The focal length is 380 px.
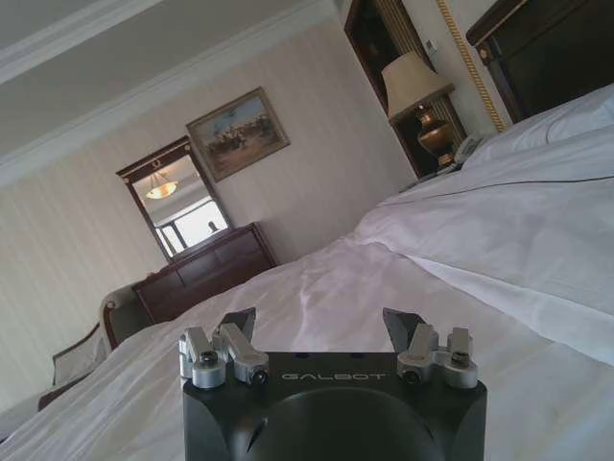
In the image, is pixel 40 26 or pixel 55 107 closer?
pixel 40 26

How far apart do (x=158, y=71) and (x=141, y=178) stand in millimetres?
974

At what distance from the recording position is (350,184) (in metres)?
3.60

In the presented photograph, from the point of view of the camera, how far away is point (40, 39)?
8.038ft

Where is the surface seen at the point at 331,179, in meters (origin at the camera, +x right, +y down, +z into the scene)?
(0.268, -0.524, 3.595)

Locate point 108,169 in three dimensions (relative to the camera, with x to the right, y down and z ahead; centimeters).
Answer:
(-183.4, -61.0, 352.5)

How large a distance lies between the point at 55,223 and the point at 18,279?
64.6 cm

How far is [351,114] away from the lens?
3.56m

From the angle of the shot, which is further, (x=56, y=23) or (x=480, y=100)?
(x=56, y=23)

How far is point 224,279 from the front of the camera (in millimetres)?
3138

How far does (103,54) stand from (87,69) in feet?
0.63

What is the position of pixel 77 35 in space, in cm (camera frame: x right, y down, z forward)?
(-151.1, -133.1, 248.6)

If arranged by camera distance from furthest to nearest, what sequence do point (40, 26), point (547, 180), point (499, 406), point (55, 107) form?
point (55, 107), point (40, 26), point (547, 180), point (499, 406)

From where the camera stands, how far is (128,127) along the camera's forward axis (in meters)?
3.51

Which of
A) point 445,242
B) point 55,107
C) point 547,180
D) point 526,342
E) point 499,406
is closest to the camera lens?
point 499,406

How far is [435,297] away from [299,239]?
3149 millimetres

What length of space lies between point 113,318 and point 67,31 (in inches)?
80.93

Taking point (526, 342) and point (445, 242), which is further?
point (445, 242)

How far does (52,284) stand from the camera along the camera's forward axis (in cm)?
355.7

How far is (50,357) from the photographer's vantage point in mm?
3587

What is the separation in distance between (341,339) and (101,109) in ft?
12.14

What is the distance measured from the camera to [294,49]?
3518 millimetres

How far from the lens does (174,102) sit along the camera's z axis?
351.4 cm
